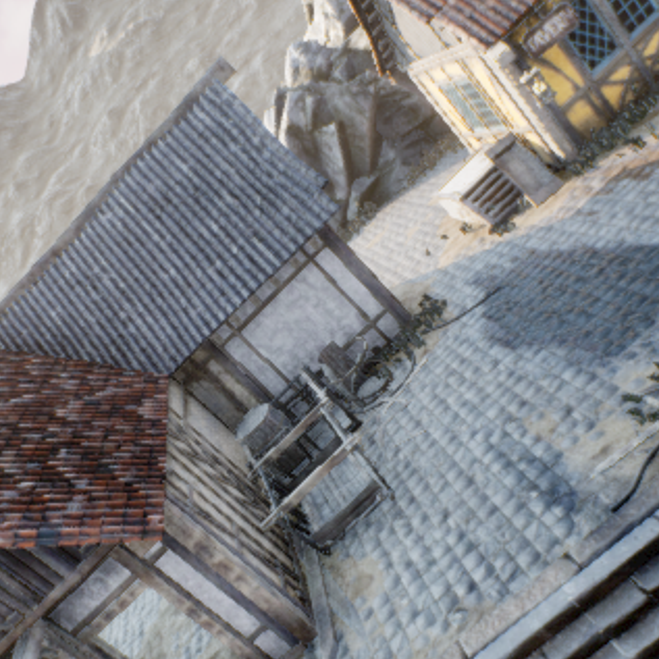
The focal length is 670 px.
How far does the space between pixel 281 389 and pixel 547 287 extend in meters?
5.18

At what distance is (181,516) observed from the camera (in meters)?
7.84

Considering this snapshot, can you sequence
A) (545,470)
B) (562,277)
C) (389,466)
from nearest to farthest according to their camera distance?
(545,470)
(389,466)
(562,277)

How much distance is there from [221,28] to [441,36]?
70812 millimetres

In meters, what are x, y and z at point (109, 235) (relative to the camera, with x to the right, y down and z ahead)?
(-4.41, -1.83, 12.84)

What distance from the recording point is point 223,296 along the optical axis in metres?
11.9

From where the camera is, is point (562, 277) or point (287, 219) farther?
point (287, 219)

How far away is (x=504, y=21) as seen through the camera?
12.5 meters

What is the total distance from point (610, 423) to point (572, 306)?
2.68m

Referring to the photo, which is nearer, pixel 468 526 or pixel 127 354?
pixel 468 526

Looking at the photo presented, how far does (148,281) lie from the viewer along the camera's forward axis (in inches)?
488

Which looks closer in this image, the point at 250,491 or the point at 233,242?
the point at 250,491

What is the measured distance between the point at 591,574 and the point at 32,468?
254 inches

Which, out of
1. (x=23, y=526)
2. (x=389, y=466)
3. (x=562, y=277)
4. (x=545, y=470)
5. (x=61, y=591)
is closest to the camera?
(x=23, y=526)

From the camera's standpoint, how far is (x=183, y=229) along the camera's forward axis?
12494mm

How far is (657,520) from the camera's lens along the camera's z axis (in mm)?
6705

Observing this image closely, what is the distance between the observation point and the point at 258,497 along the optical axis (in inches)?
437

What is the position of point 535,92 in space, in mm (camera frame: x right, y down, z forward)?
(3270, -3851, 11964)

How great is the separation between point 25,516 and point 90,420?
2.81 meters

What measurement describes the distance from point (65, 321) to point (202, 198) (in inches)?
144

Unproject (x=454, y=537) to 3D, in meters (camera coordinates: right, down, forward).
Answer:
(1.49, 2.60, 8.35)

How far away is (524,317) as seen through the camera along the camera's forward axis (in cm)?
1107

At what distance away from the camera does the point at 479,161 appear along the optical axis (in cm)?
1569
